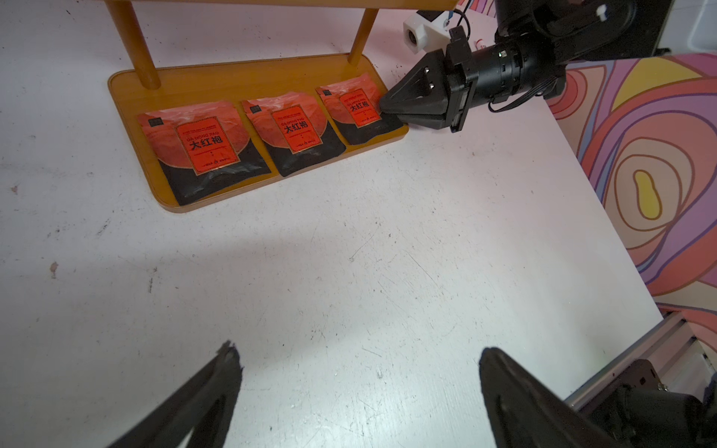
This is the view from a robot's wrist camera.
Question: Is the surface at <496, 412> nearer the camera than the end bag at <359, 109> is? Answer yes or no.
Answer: Yes.

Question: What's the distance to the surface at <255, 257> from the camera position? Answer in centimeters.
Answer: 22.2

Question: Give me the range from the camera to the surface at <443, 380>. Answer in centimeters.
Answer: 24.8

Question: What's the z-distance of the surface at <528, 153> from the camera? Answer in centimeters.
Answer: 46.4

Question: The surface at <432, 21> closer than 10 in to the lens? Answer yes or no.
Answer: No.

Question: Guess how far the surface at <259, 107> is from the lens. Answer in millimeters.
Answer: 263

